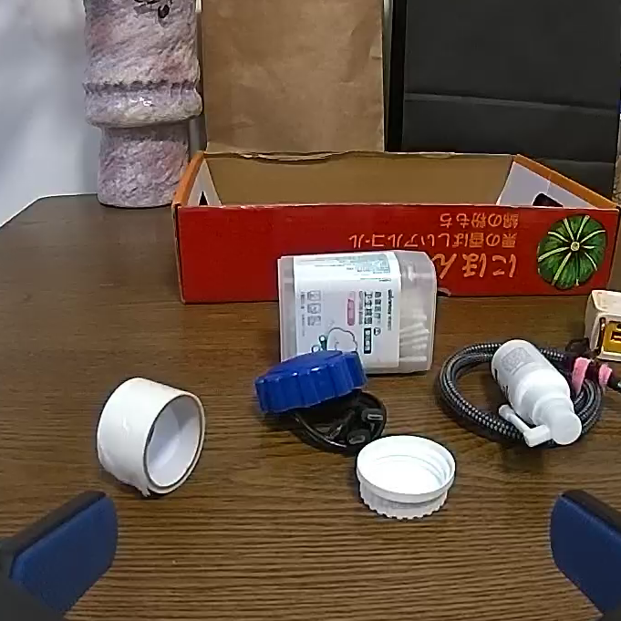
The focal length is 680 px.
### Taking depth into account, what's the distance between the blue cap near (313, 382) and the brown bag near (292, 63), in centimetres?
52.6

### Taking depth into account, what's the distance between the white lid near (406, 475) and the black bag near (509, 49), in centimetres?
57.5

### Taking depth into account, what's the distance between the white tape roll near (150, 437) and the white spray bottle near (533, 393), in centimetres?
17.3

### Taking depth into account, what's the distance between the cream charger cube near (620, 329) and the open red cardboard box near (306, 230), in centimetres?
21.8

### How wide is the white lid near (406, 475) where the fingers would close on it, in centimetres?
4.2

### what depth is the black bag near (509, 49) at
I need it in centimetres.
68.8

